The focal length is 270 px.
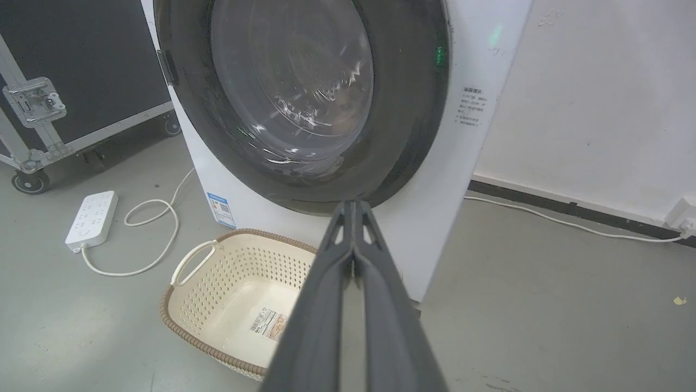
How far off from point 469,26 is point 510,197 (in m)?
0.805

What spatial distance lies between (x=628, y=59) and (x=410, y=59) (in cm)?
72.3

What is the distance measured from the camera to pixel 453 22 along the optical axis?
288mm

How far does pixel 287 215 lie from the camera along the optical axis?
2.002 ft

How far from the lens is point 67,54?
2.579ft

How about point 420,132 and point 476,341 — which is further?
point 476,341

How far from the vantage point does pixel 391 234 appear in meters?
0.510

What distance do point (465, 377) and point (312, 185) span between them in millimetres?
475

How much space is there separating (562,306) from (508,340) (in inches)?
7.35

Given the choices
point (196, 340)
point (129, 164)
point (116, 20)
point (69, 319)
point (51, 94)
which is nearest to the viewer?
point (196, 340)

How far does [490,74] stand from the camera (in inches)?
11.81

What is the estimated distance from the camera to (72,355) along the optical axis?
0.511 meters

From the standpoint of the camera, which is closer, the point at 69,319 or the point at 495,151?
the point at 69,319

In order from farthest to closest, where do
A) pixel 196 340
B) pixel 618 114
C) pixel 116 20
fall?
1. pixel 116 20
2. pixel 618 114
3. pixel 196 340

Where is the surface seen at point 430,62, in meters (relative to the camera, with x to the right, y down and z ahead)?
(0.088, -0.137, 0.274)

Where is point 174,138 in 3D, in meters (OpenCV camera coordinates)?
(-0.833, -0.276, 1.274)

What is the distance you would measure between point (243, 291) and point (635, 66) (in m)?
1.102

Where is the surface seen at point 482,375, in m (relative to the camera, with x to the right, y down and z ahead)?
(0.267, 0.354, 0.509)

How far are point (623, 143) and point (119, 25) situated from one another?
165.8 cm

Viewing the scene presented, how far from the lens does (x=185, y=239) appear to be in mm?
764

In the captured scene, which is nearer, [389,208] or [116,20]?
[389,208]

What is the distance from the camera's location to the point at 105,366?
0.501 metres

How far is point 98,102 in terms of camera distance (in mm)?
911
